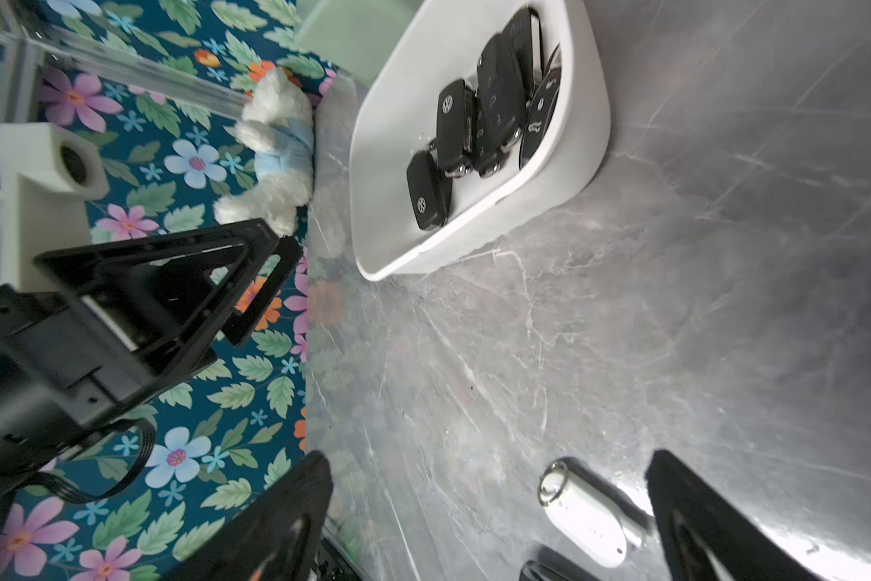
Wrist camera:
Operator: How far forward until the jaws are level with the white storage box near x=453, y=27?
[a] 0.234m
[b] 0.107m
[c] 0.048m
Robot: a
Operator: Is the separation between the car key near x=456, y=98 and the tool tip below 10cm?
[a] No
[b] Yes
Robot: a
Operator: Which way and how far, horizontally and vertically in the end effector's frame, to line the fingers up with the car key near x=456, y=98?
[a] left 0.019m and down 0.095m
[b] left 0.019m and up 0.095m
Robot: b
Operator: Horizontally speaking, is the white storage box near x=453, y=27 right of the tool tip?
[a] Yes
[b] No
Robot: b
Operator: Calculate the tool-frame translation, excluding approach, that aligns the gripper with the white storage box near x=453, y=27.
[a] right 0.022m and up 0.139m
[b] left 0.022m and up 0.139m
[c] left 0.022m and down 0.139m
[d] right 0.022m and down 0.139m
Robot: b
